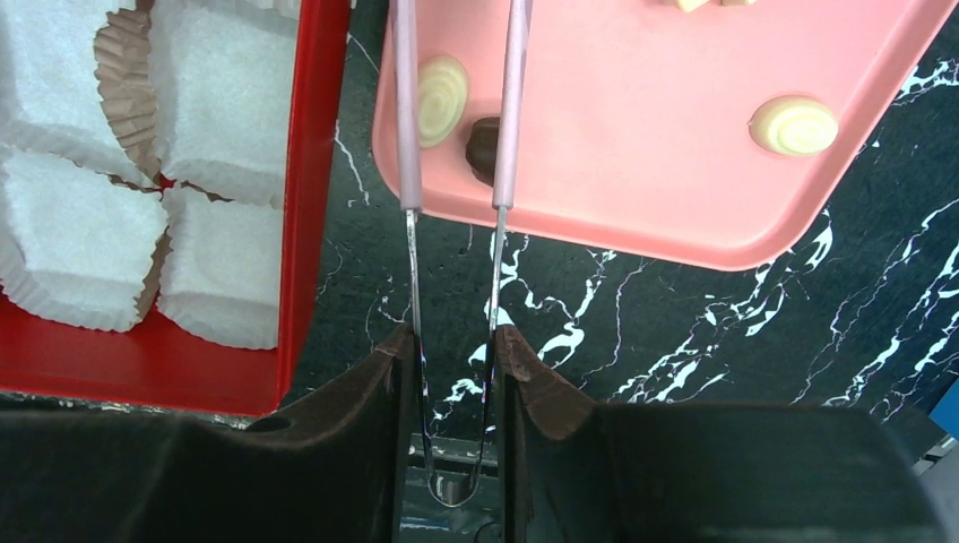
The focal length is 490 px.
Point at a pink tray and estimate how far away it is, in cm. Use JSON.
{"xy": [647, 178], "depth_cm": 23.9}
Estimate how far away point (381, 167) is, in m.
0.213
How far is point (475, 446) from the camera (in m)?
0.340
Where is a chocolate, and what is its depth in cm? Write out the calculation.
Location: (484, 132)
Edges: (478, 179), (484, 118)
Span in the image = sqrt((484 - 478)**2 + (179 - 118)**2) = 61 px
Real span ~ 2.5 cm
Depth = focal length * real span / span in the image = 490 * 2.5 / 61 = 20.1 cm
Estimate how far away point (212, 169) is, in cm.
21.0
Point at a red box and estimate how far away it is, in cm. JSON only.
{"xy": [154, 367], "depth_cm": 22.7}
